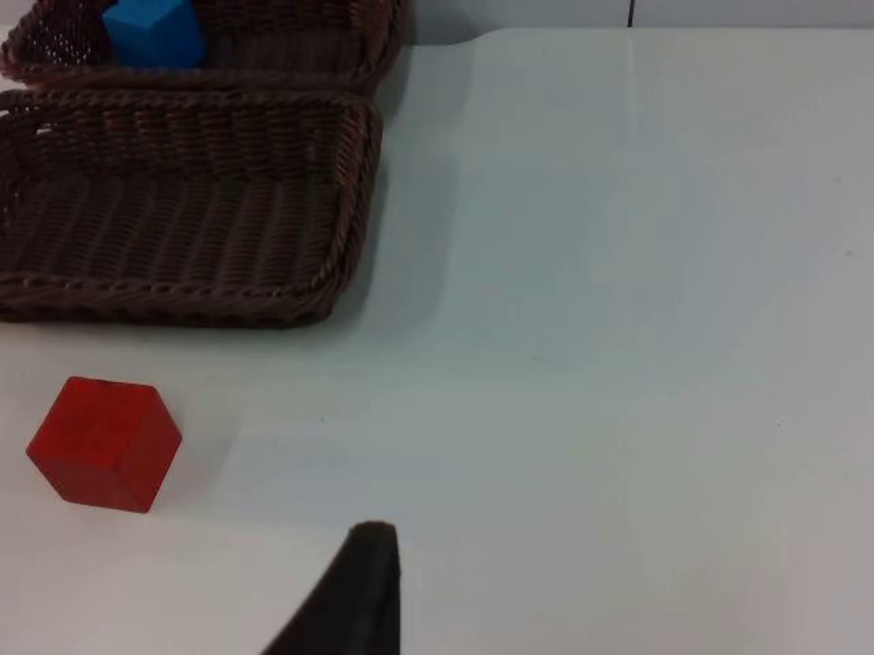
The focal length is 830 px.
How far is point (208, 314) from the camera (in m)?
0.486
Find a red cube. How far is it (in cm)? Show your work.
Position in the image: (103, 444)
Opposite edges: (48, 414), (167, 470)
Apparent span = sqrt((167 - 48)^2 + (470 - 414)^2) = 132 px
True span ≈ 6.5 cm
Distance from the camera = focal length * true span / apparent span = 830 * 6.5 / 132 = 40.9 cm
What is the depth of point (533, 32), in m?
0.716
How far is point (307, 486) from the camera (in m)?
0.444
